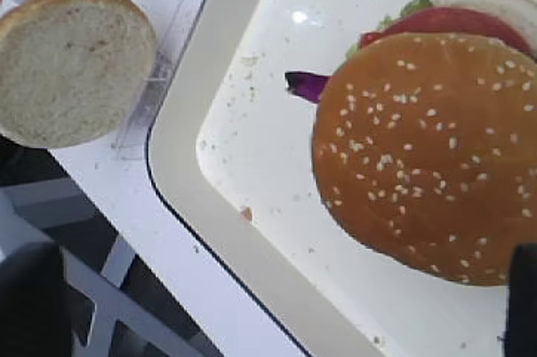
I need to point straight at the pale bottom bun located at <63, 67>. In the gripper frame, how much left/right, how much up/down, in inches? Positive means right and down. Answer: [-4.0, 1.3]
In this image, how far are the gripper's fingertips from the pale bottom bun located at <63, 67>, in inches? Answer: 9.5
